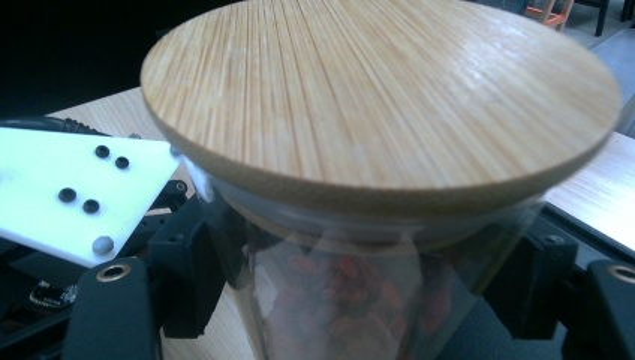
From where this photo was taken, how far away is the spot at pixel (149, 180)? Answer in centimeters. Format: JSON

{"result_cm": 12.1}

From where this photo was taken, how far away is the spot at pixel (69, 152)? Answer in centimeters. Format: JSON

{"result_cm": 11.0}

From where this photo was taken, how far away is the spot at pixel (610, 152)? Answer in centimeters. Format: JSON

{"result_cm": 33.0}

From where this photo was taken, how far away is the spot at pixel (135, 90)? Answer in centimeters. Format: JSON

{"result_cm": 40.0}

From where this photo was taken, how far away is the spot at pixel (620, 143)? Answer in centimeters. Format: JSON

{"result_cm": 34.2}

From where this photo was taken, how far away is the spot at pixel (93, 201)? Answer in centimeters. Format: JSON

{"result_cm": 10.6}

